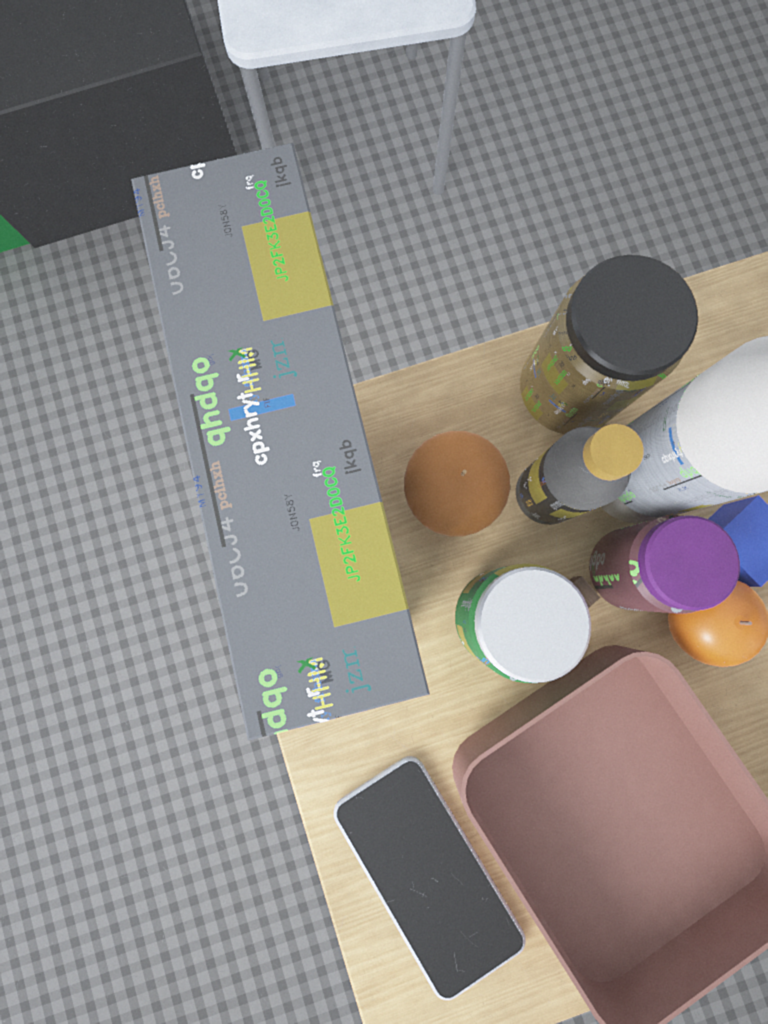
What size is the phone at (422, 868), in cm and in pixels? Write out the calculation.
Physical size ≈ 15.8 cm
Opposite edges: (369, 780), (487, 975)
Apparent size = √((487 - 369)² + (975 - 780)²) = 228 px
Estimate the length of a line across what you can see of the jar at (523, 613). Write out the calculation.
Physical size ≈ 7.1 cm
Opposite edges: (523, 564), (523, 682)
Apparent size = 682 - 564 = 118 px
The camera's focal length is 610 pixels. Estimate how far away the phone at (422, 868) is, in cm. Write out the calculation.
Depth = focal length · physical size / apparent size = 610 · 15.8 / 228 = 42.3 cm
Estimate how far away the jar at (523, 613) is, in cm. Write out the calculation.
Depth = focal length · physical size / apparent size = 610 · 7.1 / 118 = 36.7 cm
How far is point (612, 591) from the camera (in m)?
0.439
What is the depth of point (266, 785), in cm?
131.4
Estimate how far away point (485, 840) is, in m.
0.401
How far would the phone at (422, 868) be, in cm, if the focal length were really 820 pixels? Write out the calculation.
Depth = focal length · physical size / apparent size = 820 · 15.8 / 228 = 56.8 cm
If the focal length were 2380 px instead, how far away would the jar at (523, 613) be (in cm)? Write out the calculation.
Depth = focal length · physical size / apparent size = 2380 · 7.1 / 118 = 143.2 cm
